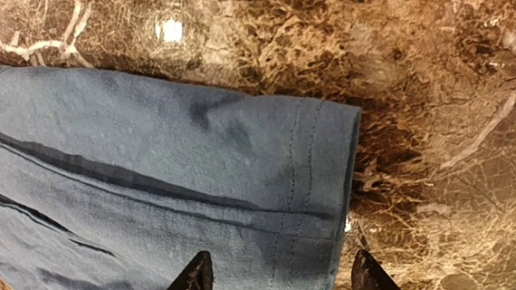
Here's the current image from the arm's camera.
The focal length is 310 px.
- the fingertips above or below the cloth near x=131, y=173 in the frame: Below
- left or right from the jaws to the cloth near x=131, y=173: Left
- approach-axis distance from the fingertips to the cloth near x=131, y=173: 4 cm
